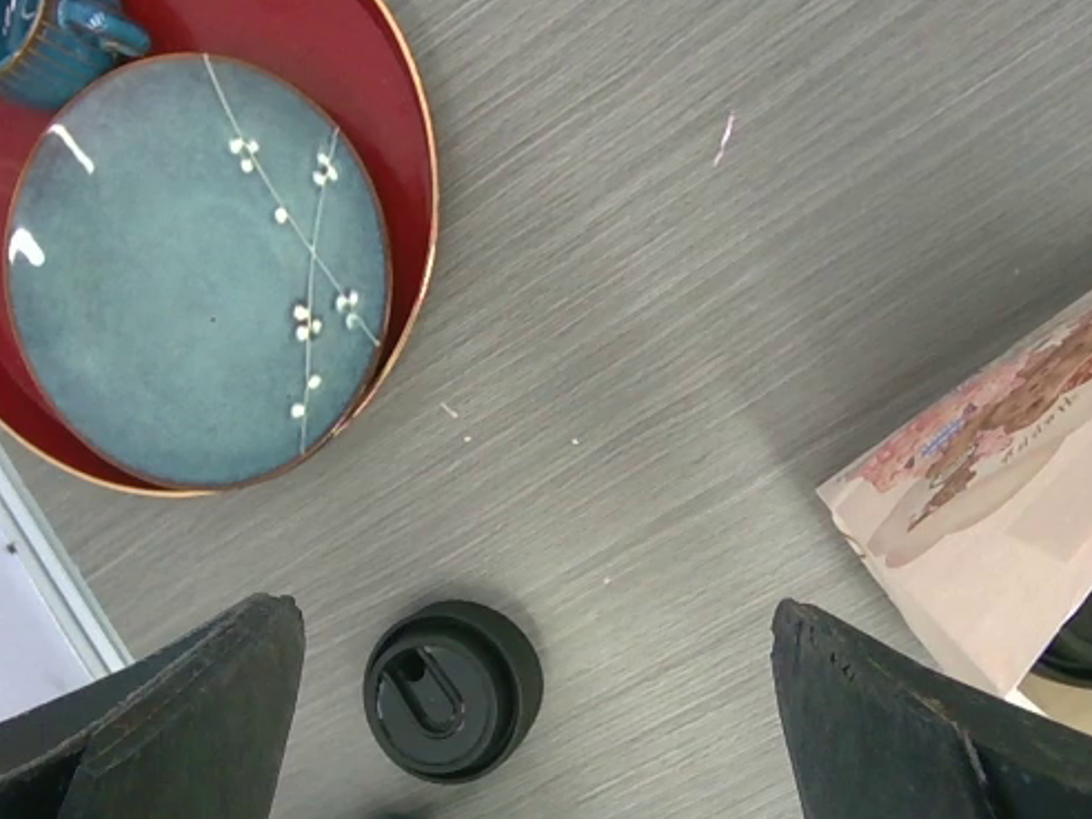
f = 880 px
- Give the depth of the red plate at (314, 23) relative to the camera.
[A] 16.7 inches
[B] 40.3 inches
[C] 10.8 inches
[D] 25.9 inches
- A
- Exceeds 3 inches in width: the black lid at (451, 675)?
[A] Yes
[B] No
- A
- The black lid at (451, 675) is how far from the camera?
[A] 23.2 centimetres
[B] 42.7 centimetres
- B
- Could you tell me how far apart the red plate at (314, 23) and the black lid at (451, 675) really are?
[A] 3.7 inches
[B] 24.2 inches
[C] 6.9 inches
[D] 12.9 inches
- D
